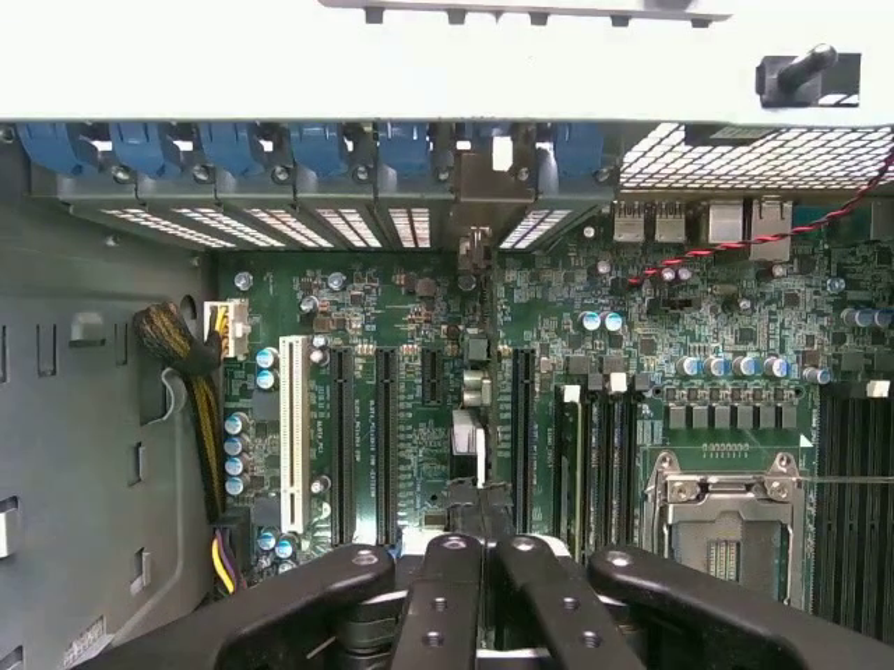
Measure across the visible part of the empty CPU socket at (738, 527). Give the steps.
Real size ≈ 7.7 cm
Endpoints: (642, 524), (804, 530)
Size in pixels = √((804 − 642)² + (530 − 524)²) = 162 px
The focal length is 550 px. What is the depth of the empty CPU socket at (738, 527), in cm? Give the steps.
Depth = focal length × real size ÷ size in pixels = 550 × 7.7 ÷ 162 = 26.1 cm
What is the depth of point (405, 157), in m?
0.13
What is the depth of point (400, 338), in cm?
24.9
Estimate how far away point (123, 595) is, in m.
0.18
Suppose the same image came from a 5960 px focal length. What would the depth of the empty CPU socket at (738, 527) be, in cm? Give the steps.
Depth = focal length × real size ÷ size in pixels = 5960 × 7.7 ÷ 162 = 283.3 cm
